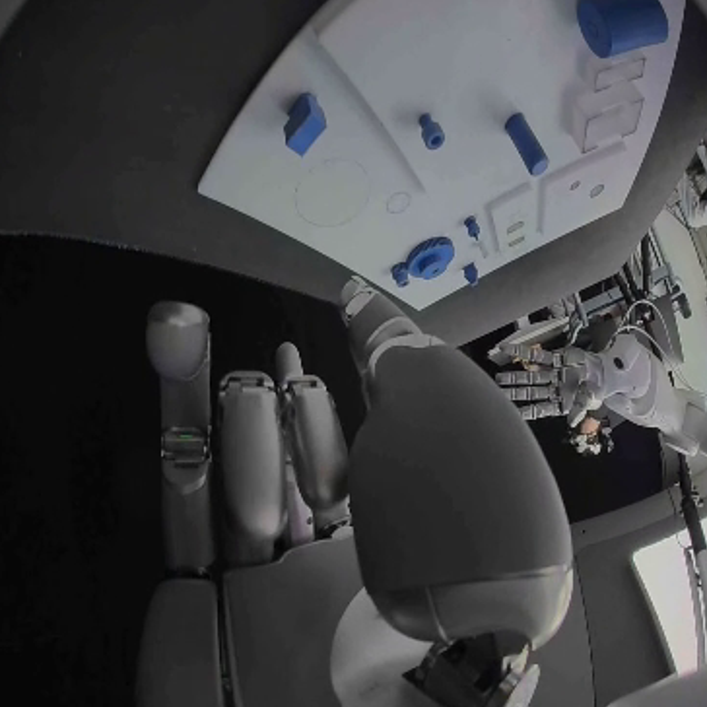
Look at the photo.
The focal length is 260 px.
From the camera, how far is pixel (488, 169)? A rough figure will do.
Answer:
It's about 19 cm away.
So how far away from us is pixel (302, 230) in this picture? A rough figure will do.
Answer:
22 cm.
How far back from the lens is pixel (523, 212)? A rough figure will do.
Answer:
25 cm or so.
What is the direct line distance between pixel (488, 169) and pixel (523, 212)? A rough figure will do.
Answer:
Straight line: 10 cm.
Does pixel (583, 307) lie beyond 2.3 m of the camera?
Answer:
no
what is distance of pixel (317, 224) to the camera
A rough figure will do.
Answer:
The depth is 22 cm.
